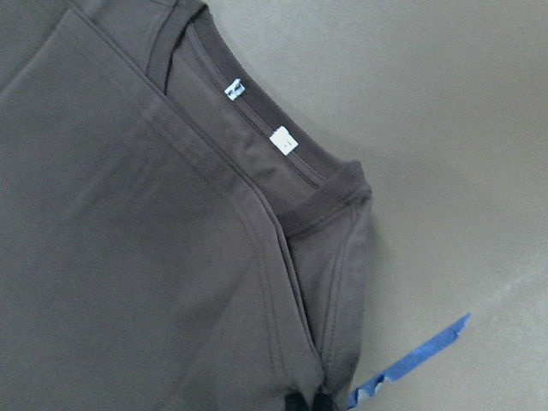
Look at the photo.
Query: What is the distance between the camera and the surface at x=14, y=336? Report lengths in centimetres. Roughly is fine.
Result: approximately 30 cm
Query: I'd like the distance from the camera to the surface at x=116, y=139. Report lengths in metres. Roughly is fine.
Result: approximately 0.29 m
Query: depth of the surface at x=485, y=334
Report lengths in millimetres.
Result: approximately 262 mm
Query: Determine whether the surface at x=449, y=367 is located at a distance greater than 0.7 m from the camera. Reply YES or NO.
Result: NO
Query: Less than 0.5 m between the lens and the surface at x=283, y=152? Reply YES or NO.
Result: YES
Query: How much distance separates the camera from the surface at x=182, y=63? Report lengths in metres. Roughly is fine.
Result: approximately 0.29 m
